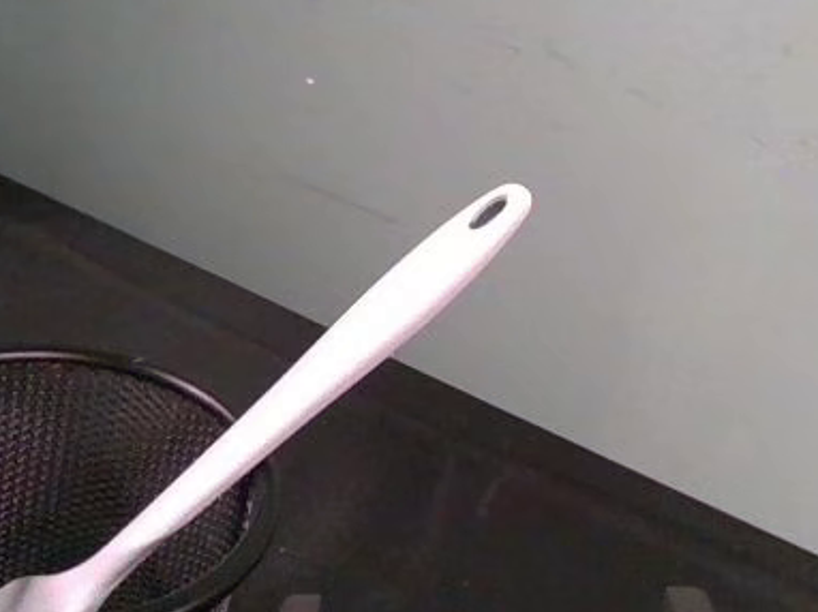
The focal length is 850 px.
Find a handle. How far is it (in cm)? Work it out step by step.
Pixel: (459, 251)
Edge pixels: (104, 566), (527, 191)
Apparent span = sqrt((527 - 104)^2 + (566 - 191)^2) = 565 px
True span: about 13.7 cm
Depth = focal length * true span / apparent span = 850 * 13.7 / 565 = 20.6 cm
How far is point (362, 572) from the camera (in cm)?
31.6
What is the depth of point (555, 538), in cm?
36.1
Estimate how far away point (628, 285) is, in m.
0.713
